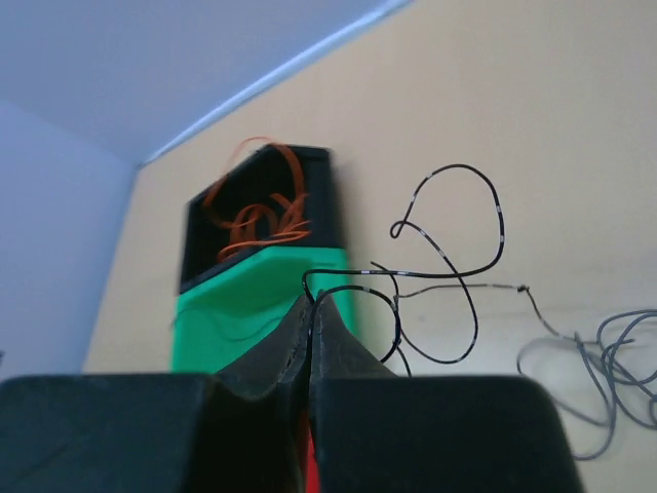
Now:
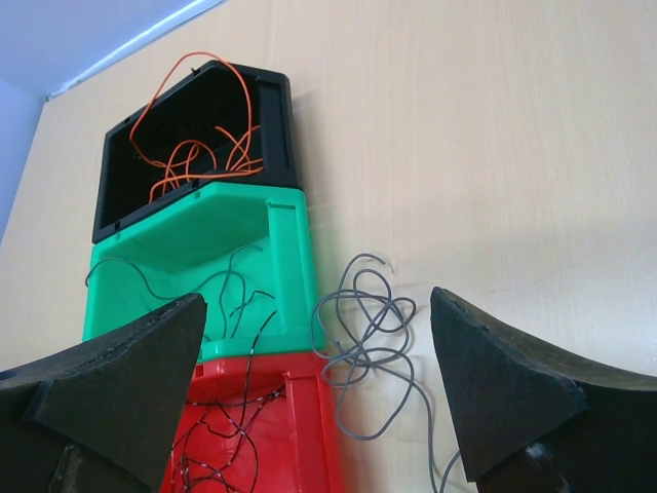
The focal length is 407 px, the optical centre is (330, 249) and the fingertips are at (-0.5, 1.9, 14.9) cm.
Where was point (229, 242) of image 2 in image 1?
[284, 293]
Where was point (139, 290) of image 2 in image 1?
[214, 333]
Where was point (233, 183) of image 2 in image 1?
[285, 246]
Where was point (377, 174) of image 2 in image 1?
[406, 232]
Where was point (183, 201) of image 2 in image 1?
[246, 262]
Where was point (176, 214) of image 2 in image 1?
[240, 272]
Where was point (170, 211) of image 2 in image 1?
[236, 269]
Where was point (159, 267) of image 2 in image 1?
[230, 314]
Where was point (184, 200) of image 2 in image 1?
[247, 261]
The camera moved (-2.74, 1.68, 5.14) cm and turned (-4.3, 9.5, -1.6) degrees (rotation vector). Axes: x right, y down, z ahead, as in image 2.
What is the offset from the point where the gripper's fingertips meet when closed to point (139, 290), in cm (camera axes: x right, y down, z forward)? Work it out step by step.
Match in image 1: (214, 333)
Lens distortion: small, but there's too little parallax to triangulate reliably
Depth by eye ≈ 34.6 cm
Right of the camera ≈ -16.4 cm
Down from the camera ≈ 3.5 cm
Offset = (right, down, depth) - fingertips = (-16.4, 3.5, 34.6) - (-0.5, 1.9, 14.9) = (-15.9, 1.6, 19.7) cm
Between the fingers? no
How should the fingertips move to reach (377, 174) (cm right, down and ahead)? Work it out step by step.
Match in image 1: (406, 232)
Lens distortion: small
Corrected for the turn = (406, 232) rotated by (4.3, -9.5, 1.6) degrees = (339, 203)
Disparity in x = 339 - 377 = -38 px
Pixels from centre = 339 - 330 = 9 px
Depth = (focal length * move right - pixels from centre * move ahead) / disparity = (407 * (-2.74) - 9 * 5.14) / (-38) = (-1115.18 - 46.26) / (-38) = -1161.44 / (-38) = 30.6 cm
Right of the camera = (x - centre x) * depth / focal length = (377 - 330) * 30.6 / 407 = 3.5 cm
Down from the camera = (y - centre y) * depth / focal length = (174 - 249) * 30.6 / 407 = -5.6 cm
Offset = (right, down, depth) - fingertips = (3.5, -5.6, 30.6) - (-0.5, 1.9, 14.9) = (4.0, -7.5, 15.7) cm
Between the fingers? no
